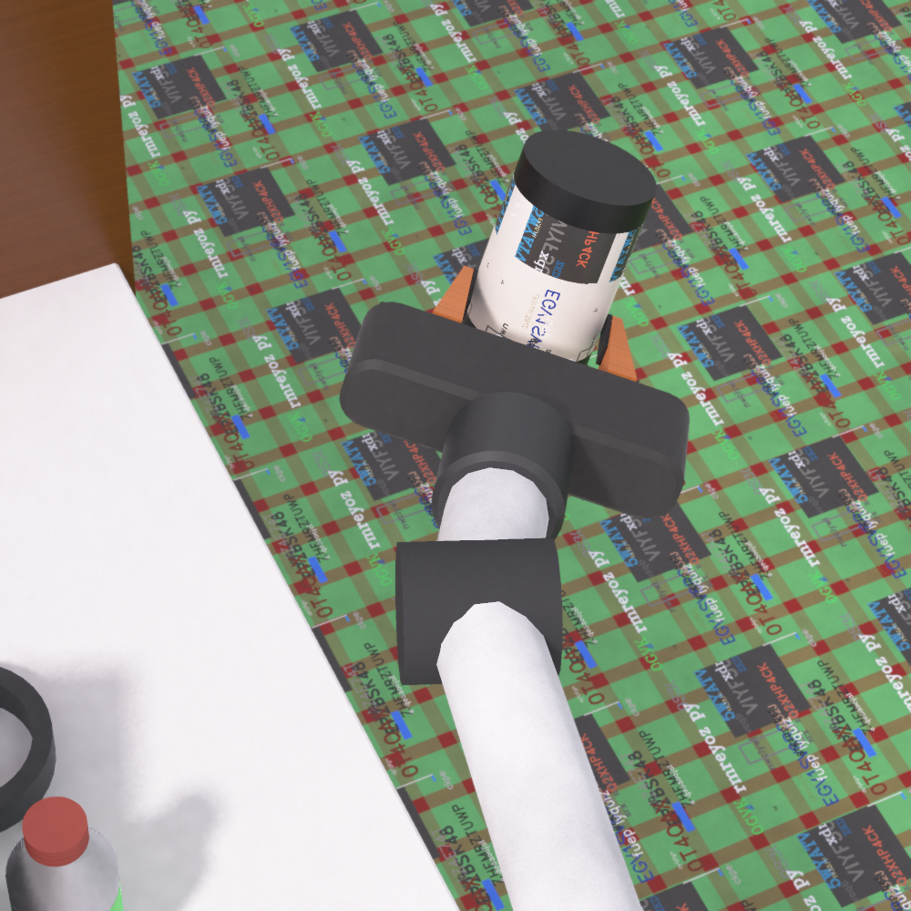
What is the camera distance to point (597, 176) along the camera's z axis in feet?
3.796

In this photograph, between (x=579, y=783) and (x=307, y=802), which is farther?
(x=307, y=802)

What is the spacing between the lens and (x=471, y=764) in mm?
927

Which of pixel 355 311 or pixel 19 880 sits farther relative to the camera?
pixel 355 311

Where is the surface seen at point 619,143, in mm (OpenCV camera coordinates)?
(188, -357, 2938)

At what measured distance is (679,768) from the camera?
2.428 m

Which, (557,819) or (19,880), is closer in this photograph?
(557,819)

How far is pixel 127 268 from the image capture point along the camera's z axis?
1.605m

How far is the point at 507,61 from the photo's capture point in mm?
3013

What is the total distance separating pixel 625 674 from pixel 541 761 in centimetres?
159.6

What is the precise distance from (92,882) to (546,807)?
38.6 centimetres

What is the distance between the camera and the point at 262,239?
2.822 meters

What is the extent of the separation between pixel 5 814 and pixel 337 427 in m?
1.350

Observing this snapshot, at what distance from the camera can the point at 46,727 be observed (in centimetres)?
135.7

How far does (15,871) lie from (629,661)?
1345mm

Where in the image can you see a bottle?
(561, 243)

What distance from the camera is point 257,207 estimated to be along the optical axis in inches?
112.24

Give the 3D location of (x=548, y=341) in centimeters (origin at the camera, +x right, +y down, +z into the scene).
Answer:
(4.3, -5.2, 117.8)
